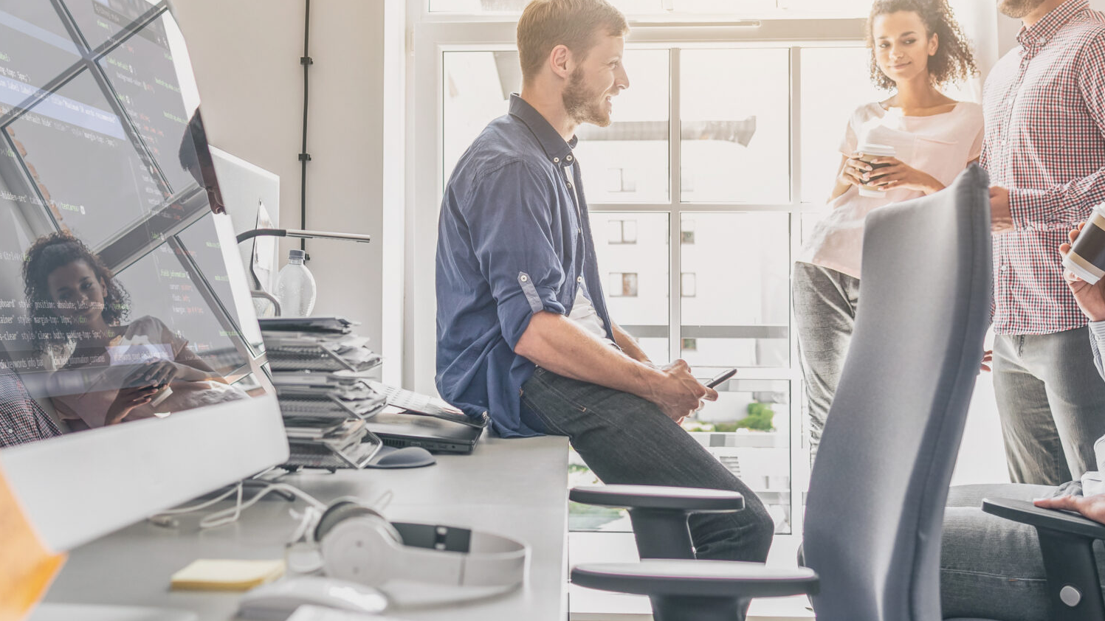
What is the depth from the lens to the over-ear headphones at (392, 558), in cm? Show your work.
Edges: (315, 532), (522, 581)
Real span parallel to the image plane: about 16.3 cm
Span in pixels = sqrt((522 - 315)^2 + (581 - 532)^2) = 213 px
Focal length: about 980 px
Distance from the camera = focal length * real span / span in pixels = 980 * 16.3 / 213 = 75.0 cm
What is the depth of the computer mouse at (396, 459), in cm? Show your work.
Edges: (369, 463), (434, 461)
Real span parallel to the image plane: about 9.2 cm
Span in pixels = sqrt((434 - 369)^2 + (463 - 461)^2) = 65 px
Distance from the camera = focal length * real span / span in pixels = 980 * 9.2 / 65 = 138.7 cm
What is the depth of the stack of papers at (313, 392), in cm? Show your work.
Edges: (321, 317), (321, 467)
Real span parallel to the image plane: about 19.7 cm
Span in pixels = 467 - 317 = 150 px
Distance from the camera = focal length * real span / span in pixels = 980 * 19.7 / 150 = 128.7 cm
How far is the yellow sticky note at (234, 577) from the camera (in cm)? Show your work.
Edges: (172, 575), (281, 574)
Real span parallel to the image plane: about 8.3 cm
Span in pixels = sqrt((281 - 172)^2 + (575 - 574)^2) = 109 px
Distance from the camera = focal length * real span / span in pixels = 980 * 8.3 / 109 = 74.6 cm
